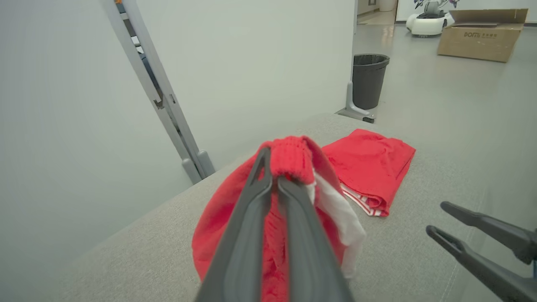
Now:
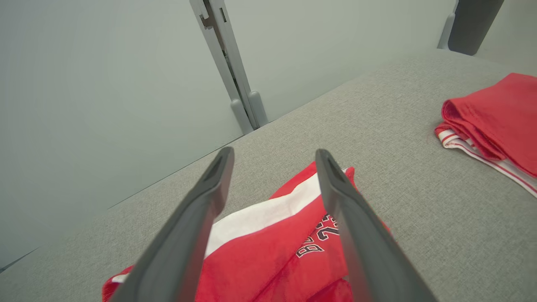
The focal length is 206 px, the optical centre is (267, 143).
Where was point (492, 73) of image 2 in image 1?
[352, 128]
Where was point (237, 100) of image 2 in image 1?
[188, 159]
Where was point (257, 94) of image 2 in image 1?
[205, 152]
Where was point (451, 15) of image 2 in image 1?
[349, 82]
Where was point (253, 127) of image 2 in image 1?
[202, 177]
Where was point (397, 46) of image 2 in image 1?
[314, 107]
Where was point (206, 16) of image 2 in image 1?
[159, 100]
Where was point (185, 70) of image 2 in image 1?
[141, 139]
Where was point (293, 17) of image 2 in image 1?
[228, 95]
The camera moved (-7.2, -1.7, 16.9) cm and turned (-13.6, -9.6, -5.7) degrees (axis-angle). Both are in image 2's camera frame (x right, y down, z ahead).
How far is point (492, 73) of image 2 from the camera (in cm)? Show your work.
Match in image 1: (352, 128)
Lens distortion: too large to triangulate
Estimated depth ≈ 37.4 cm
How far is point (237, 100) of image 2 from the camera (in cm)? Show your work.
Match in image 1: (188, 159)
Lens distortion: small
Without the rotation = (188, 159) rotated by (13.6, 9.6, 5.7) degrees = (226, 104)
Parallax in x = 226 - 237 = -11 px
Pixels from centre = 226 - 267 = -41 px
Depth = (focal length × move right - pixels from centre × move ahead) / parallax = (206 × (-7.2) - (-41) × 16.9) / (-11) = (-1483.2 - (-692.9)) / (-11) = -790.3 / (-11) = 71.8 cm
